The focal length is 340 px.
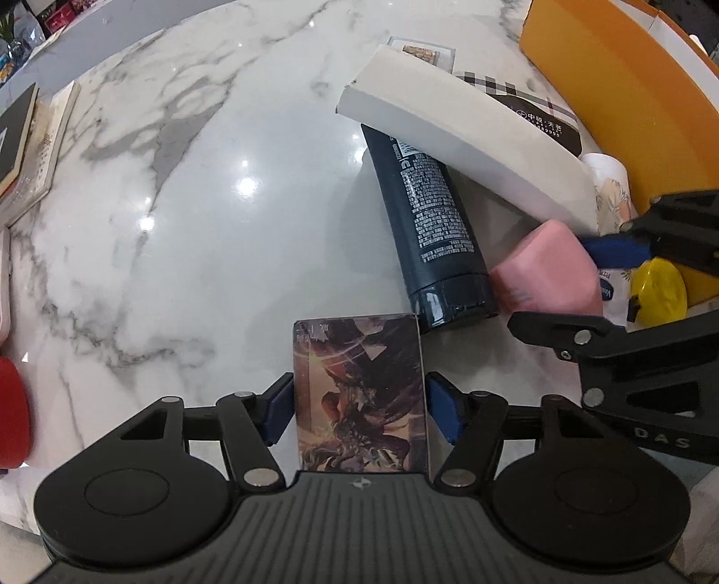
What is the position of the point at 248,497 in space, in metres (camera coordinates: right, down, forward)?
(-0.022, 0.039, 0.055)

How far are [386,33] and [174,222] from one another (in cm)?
25.7

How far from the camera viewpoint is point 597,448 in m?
0.058

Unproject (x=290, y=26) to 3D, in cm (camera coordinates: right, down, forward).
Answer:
(-7.2, -28.1, 25.5)

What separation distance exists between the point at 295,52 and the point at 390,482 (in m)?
0.321

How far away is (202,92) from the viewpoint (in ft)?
0.751

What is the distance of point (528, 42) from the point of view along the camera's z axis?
22.0cm

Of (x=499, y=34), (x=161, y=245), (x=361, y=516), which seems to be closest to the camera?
(x=361, y=516)

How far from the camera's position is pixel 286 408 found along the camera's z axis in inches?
4.88

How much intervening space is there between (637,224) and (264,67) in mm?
298

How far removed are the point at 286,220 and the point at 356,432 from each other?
125mm

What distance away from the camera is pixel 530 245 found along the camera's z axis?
0.451 feet

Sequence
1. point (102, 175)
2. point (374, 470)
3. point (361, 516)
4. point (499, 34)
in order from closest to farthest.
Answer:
point (361, 516), point (374, 470), point (102, 175), point (499, 34)

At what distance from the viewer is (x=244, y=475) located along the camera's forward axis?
0.060m

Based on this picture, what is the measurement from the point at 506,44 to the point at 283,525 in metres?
0.397

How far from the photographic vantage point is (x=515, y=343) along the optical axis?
16.9 centimetres

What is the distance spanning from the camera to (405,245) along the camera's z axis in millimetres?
158

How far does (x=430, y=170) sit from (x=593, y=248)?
0.094 m

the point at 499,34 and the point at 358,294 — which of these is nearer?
the point at 358,294

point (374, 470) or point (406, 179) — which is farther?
point (406, 179)

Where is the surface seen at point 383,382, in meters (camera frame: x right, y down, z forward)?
(0.009, 0.034, 0.135)

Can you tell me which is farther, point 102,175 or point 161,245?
point 102,175

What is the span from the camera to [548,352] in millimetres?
167
